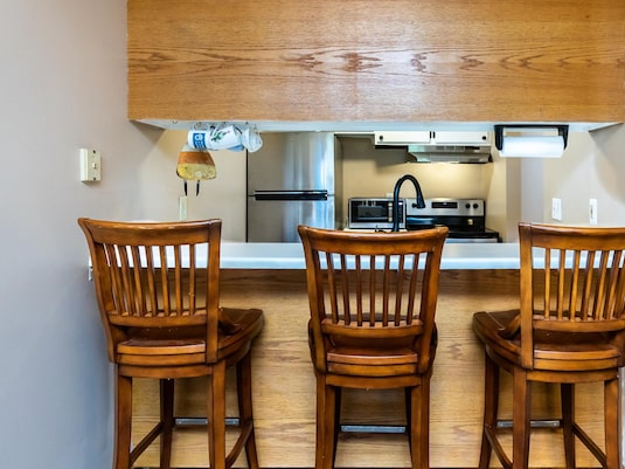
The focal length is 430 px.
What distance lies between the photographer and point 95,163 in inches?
61.3

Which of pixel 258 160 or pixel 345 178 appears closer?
pixel 258 160

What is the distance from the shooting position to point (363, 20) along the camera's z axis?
172 centimetres

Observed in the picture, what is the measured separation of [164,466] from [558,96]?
2.09 m

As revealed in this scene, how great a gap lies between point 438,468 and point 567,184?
61.4 inches

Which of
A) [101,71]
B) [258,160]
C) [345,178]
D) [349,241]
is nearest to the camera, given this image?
[349,241]

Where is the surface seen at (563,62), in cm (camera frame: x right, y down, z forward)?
(101, -69, 168)

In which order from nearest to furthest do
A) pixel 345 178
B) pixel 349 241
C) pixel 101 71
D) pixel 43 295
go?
pixel 349 241, pixel 43 295, pixel 101 71, pixel 345 178

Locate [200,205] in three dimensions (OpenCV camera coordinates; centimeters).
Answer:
(-74, -19, 286)

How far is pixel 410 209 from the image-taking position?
12.9ft

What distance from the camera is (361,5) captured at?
172cm

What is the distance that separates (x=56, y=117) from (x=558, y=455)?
2.22 meters

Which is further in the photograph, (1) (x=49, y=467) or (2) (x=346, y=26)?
(2) (x=346, y=26)

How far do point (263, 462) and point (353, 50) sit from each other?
171 cm

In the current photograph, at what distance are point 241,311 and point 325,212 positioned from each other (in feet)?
6.76

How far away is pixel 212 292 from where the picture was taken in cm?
122

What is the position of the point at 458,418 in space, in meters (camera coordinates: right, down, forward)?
(0.58, 0.73, 1.69)

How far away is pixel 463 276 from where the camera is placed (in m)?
1.65

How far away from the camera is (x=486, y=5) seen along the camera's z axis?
1.70 metres

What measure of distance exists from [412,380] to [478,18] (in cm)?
143

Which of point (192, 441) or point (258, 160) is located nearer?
point (192, 441)

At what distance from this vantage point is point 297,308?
5.60 ft

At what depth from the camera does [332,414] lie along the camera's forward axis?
127 cm
